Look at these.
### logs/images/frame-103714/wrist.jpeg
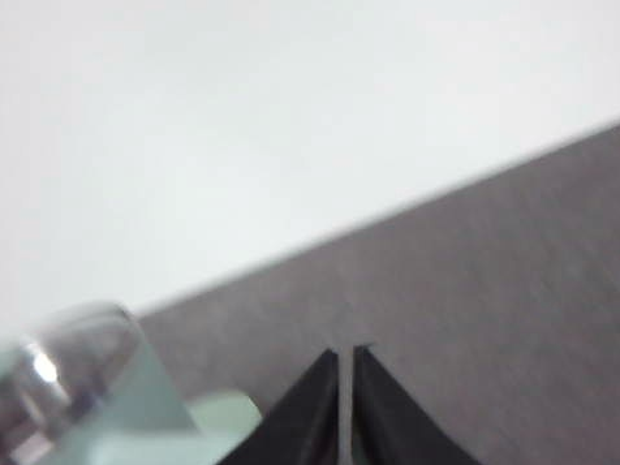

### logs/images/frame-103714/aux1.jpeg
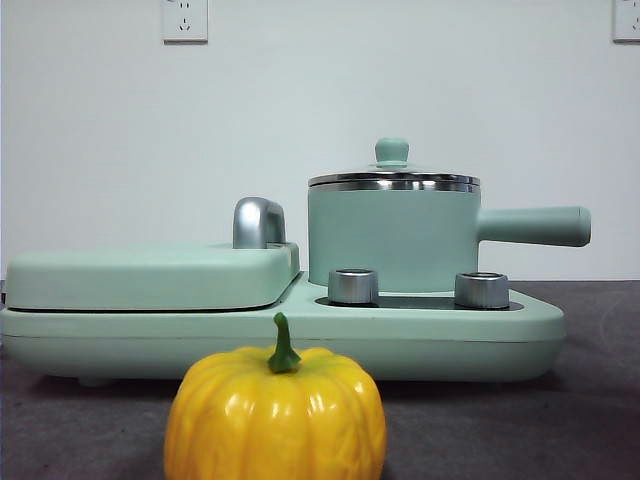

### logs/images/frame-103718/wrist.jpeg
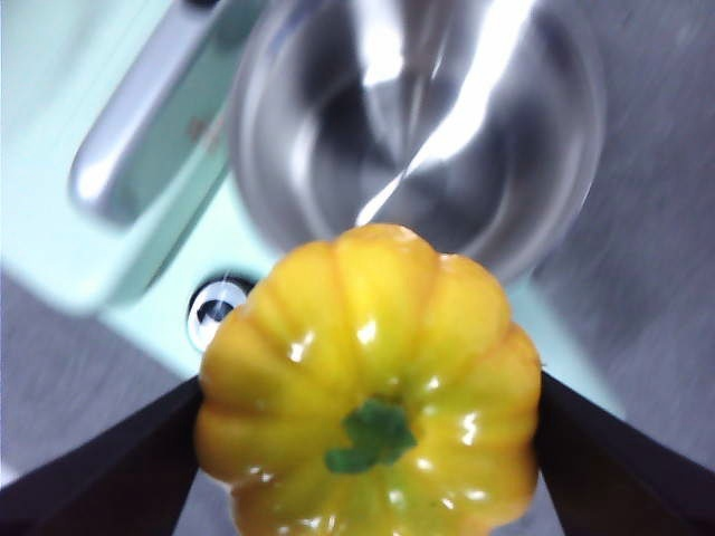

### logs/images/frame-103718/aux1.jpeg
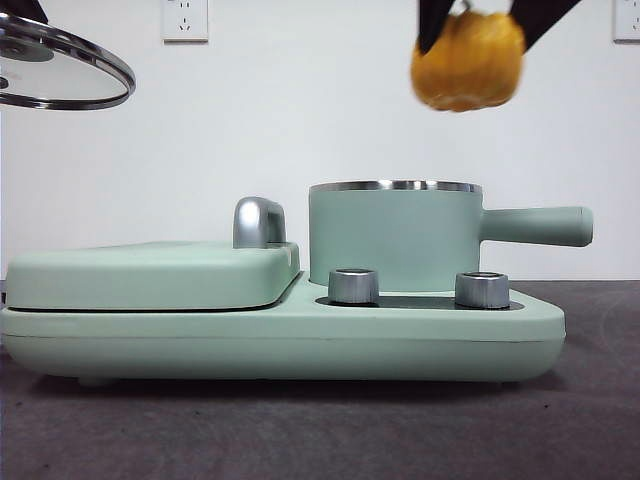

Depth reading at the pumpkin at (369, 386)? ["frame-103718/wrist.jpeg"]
95 mm, roughly.
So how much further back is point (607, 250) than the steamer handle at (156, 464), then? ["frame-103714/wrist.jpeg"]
Estimated 205 mm.
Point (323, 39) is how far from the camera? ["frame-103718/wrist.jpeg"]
239 mm or so.
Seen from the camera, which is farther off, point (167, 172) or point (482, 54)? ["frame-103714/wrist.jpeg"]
Looks like point (167, 172).
